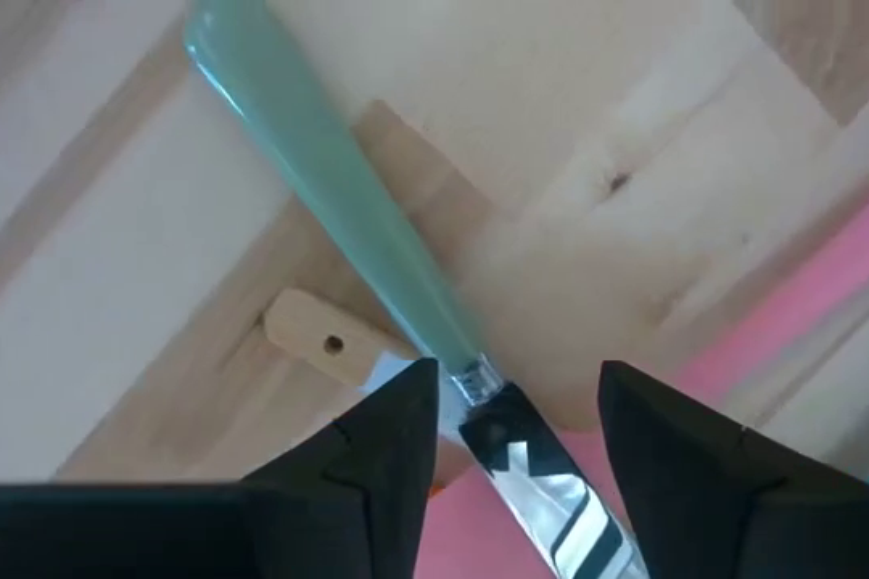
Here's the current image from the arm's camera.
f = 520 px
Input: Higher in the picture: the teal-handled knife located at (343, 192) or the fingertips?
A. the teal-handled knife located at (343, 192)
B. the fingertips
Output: A
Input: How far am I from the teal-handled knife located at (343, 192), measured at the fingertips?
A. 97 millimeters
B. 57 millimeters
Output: B
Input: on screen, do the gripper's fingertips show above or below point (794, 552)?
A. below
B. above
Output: B
